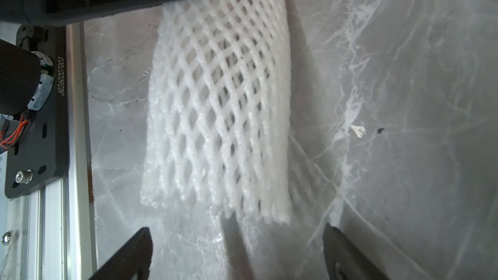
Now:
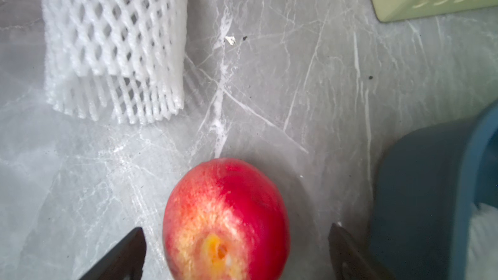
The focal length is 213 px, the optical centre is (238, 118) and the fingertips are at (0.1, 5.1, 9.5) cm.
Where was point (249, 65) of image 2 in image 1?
[385, 169]
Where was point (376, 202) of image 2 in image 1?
out of view
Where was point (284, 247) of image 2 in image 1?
out of view
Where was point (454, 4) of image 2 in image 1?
out of view
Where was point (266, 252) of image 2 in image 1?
out of view
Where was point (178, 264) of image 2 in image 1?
out of view
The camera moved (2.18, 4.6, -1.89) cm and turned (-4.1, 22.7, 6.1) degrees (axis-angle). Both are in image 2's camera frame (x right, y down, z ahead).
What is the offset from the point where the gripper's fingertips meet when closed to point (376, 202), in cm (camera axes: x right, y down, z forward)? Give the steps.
Same point in image 1: out of view, so can't triangulate
Depth ≈ 13.3 cm
Right of the camera ≈ 8.7 cm
Down from the camera ≈ 4.9 cm
Offset = (right, down, depth) − fingertips = (8.7, 4.9, 13.3) − (0.1, 5.1, 9.5) = (8.6, -0.2, 3.8) cm
Would the fingertips close on that exact spot? no
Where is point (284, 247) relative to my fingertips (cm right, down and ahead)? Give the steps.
Same point in image 1: out of view, so can't triangulate
Depth ≈ 10.1 cm
Right of the camera ≈ 2.2 cm
Down from the camera ≈ 5.7 cm
Offset = (right, down, depth) − fingertips = (2.2, 5.7, 10.1) − (0.1, 5.1, 9.5) = (2.1, 0.6, 0.6) cm
Would the fingertips close on that exact spot? maybe
